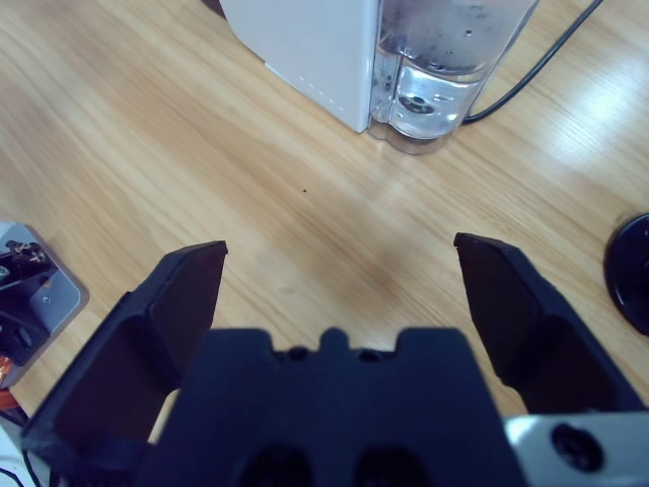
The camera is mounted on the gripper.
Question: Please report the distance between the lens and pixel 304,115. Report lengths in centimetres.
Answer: 28.9 centimetres

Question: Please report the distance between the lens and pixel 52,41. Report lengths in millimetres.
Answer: 326 millimetres

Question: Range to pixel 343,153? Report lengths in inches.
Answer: 11.0 inches

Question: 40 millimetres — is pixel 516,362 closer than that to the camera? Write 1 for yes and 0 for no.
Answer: 0

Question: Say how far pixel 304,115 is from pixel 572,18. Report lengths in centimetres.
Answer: 29.5 centimetres

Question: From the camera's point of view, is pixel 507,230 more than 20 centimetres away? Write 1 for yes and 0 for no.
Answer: 1

